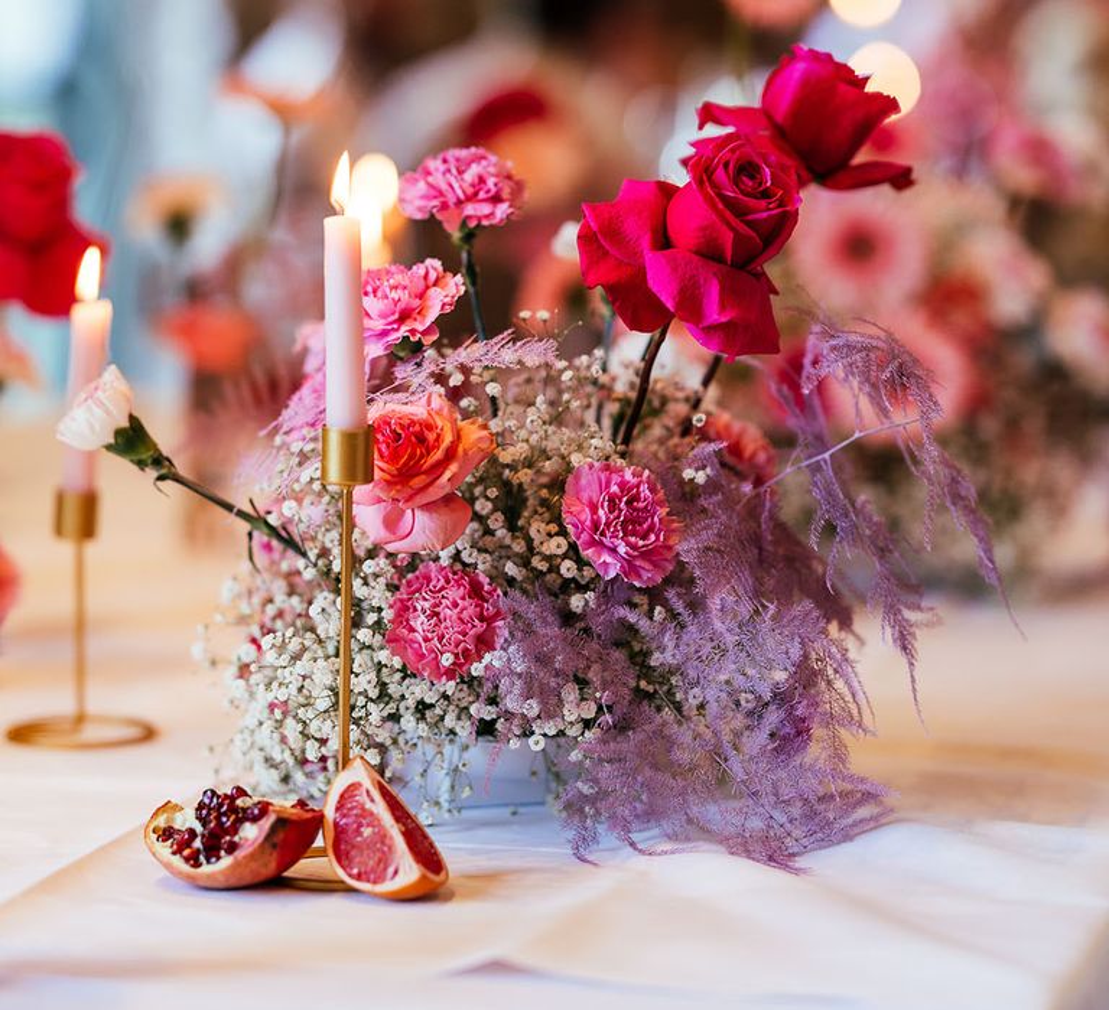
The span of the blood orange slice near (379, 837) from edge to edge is 5 cm.
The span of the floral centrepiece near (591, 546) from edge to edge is 40 cm.
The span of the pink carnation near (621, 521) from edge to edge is 7 cm.
